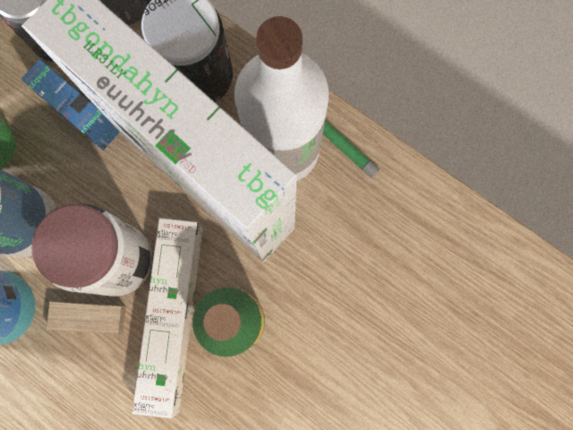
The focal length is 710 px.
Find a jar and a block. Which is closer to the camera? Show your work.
Jar: at (90, 251), depth ≈ 58.6 cm
Block: at (86, 318), depth ≈ 70.8 cm
Depths: 58.6 < 70.8
Closer to the camera: jar
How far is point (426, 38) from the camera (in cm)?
148.9
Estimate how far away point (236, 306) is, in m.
0.61
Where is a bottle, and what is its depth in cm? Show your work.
Location: (284, 96)
Edge pixels: (235, 88), (327, 105)
Size in pixels = √((327 - 235)² + (105 - 88)²) = 94 px
Actual size ≈ 7.5 cm
Distance = focal length · actual size / size in pixels = 710 · 7.5 / 94 = 56.6 cm
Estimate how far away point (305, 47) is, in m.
1.49
